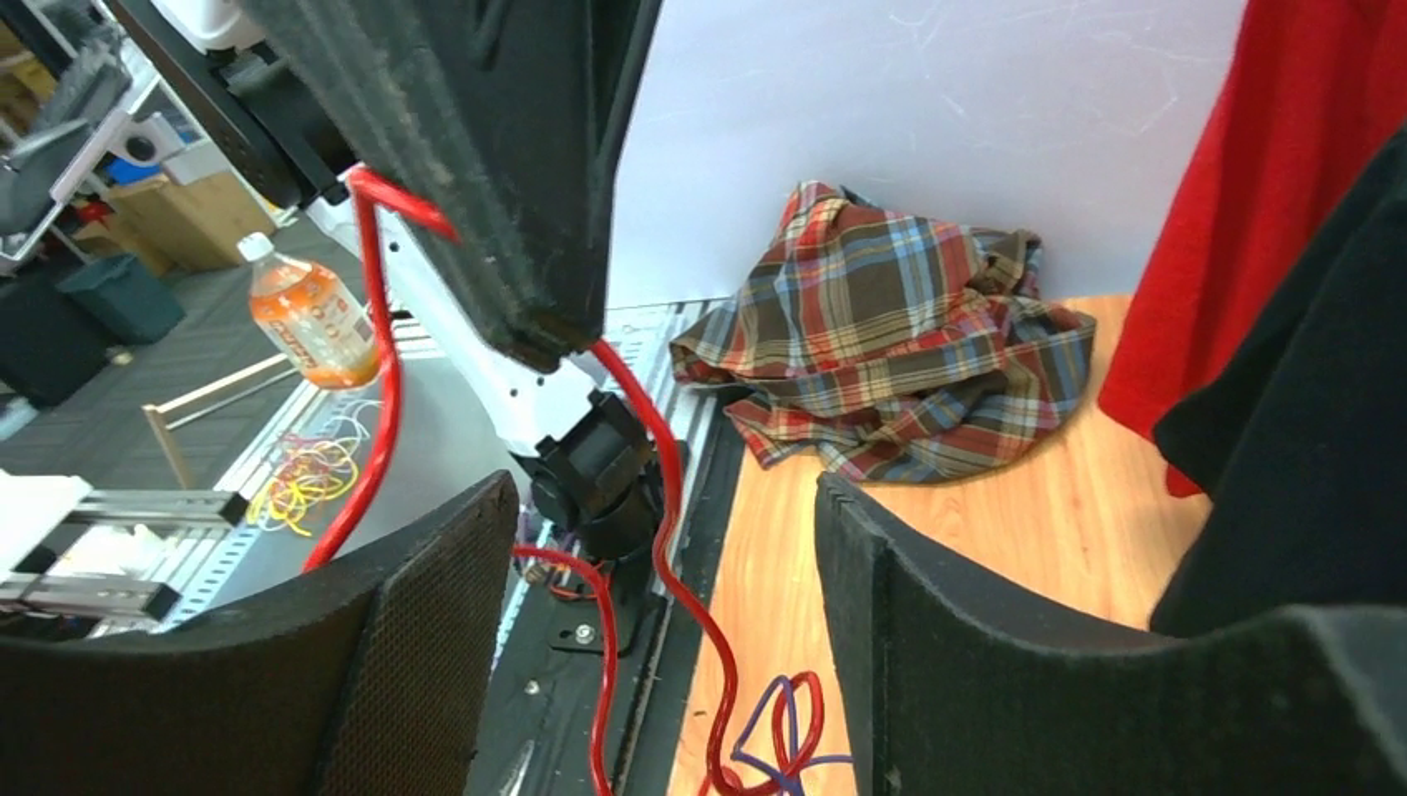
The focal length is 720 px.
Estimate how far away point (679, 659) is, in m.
0.498
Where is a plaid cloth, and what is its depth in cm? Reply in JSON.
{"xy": [896, 344], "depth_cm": 52.6}
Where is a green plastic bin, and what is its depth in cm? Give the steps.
Location: (115, 289)
Edge pixels: (88, 264), (162, 338)
Span in pixels = √((162 − 88)² + (338 − 264)²) = 105 px
True span ≈ 48.6 cm
Distance = focal length × true span ÷ span in pixels = 720 × 48.6 ÷ 105 = 333.3 cm
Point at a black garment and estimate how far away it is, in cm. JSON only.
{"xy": [1286, 438], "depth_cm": 22.0}
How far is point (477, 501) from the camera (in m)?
0.120
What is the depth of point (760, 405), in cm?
62.4
